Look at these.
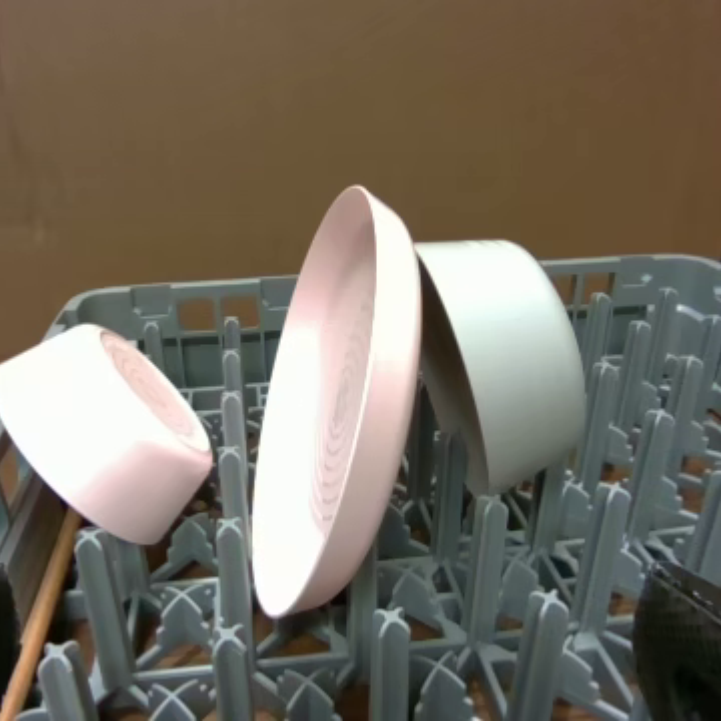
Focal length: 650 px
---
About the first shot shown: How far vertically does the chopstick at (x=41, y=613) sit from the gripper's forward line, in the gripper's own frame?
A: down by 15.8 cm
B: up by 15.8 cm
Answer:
A
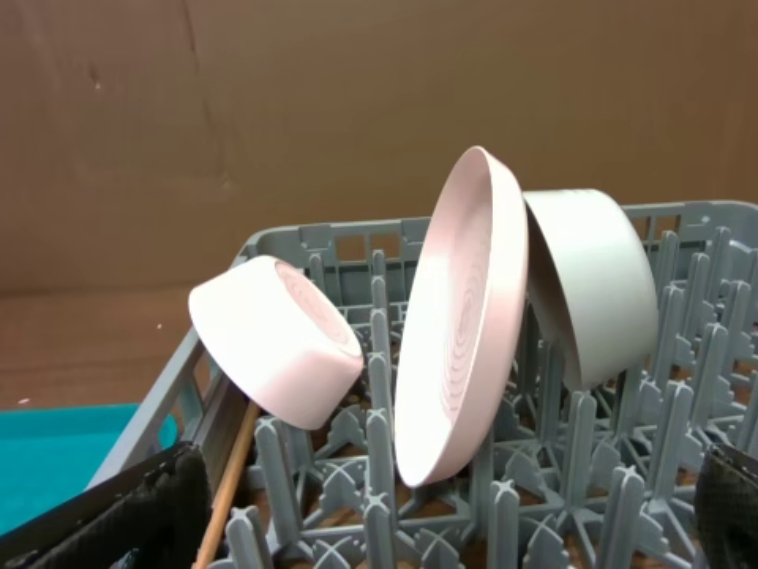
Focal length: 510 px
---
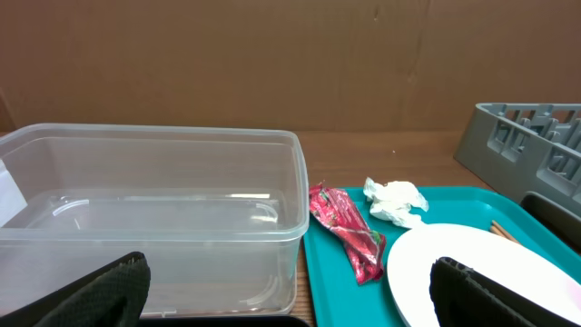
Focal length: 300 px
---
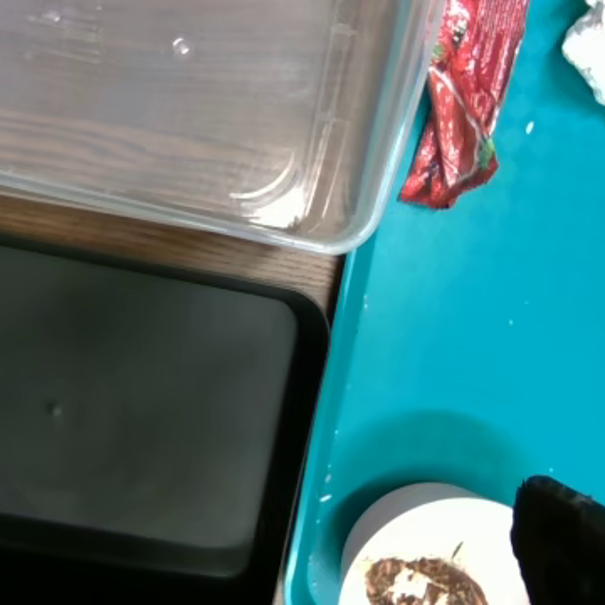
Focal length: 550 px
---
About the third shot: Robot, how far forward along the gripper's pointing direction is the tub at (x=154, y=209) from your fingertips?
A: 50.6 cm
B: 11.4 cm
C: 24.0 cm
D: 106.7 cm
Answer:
C
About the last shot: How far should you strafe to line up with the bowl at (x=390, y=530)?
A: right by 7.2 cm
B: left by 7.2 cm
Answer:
A
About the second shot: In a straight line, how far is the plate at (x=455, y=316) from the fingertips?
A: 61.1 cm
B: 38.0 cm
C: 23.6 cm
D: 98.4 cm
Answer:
C
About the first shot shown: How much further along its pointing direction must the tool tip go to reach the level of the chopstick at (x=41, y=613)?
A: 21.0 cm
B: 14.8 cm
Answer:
B
